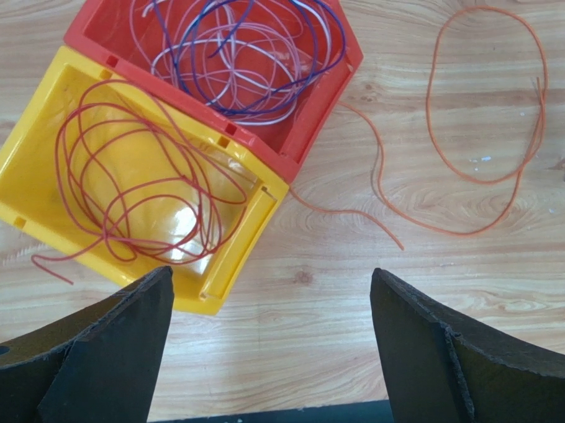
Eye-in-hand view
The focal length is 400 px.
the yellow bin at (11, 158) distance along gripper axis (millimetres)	119
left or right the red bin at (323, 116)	right
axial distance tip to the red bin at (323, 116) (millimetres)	191
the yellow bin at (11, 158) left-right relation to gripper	left
